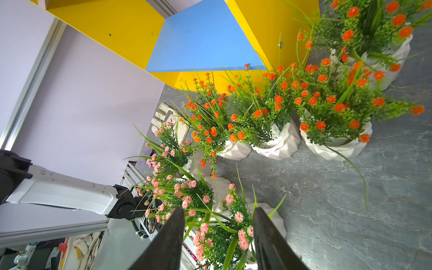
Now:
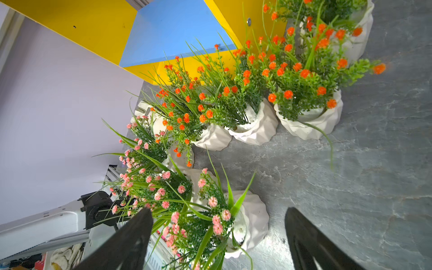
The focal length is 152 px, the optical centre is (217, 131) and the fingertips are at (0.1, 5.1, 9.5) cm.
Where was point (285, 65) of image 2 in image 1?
[318, 94]
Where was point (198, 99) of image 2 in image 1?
[227, 116]
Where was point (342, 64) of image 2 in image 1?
[378, 103]
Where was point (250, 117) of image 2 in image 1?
[274, 133]
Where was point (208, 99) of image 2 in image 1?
[238, 119]
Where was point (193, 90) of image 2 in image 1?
[222, 107]
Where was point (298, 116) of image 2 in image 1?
[326, 142]
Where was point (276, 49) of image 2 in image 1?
[308, 77]
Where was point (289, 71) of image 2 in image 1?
[322, 101]
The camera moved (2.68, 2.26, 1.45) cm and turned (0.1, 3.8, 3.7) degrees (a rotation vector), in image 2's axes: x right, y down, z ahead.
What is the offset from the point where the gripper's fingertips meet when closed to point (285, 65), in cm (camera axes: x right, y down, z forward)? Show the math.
Match in image 1: (318, 94)
Lens distortion: small, but non-square pixels can throw off triangulation
Depth ≈ 17.0 cm
Right of the camera ≈ 7.7 cm
Down from the camera ≈ -6.9 cm
From the fingertips = (right, down, depth) − fingertips = (7.7, -6.9, 17.0) − (0.1, 5.1, 9.5) = (7.6, -12.0, 7.5) cm
If I closed now, would that point be between the fingertips? no
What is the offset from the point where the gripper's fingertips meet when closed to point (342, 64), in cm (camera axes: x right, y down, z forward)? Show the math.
Match in image 1: (378, 103)
Lens distortion: small, but non-square pixels can throw off triangulation
Depth ≈ 13.7 cm
Right of the camera ≈ 11.4 cm
Down from the camera ≈ -5.6 cm
From the fingertips = (right, down, depth) − fingertips = (11.4, -5.6, 13.7) − (0.1, 5.1, 9.5) = (11.3, -10.7, 4.2) cm
If I closed now, would that point be between the fingertips? no
